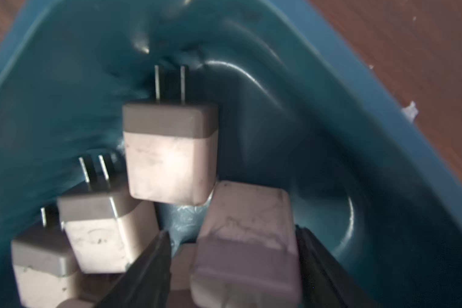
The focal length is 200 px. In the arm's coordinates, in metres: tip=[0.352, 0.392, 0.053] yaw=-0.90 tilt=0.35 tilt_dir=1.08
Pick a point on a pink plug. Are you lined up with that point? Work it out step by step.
Pink plug: pixel (244, 228)
Spot straight below the gripper: (231, 245)
Offset right in the image ≈ 0.005 m
Offset up in the image ≈ 0.015 m
Image right, in the arm's axes = (cos(yaw), sin(yaw)) = (cos(-0.90), sin(-0.90)) = (0.622, -0.783)
Image up, in the arm's axes = (-sin(yaw), cos(yaw)) = (0.783, 0.622)
Move = offset right * image right + offset up * image up = 0.005 * (0.622, -0.783) + 0.015 * (0.783, 0.622) = (0.015, 0.005) m
Goal = tip + move = (0.352, 0.392) + (0.015, 0.005) = (0.367, 0.397) m
Length of the move = sqrt(0.015^2 + 0.005^2) = 0.016 m
Lined up (within 0.02 m)? 0.016 < 0.02, so yes
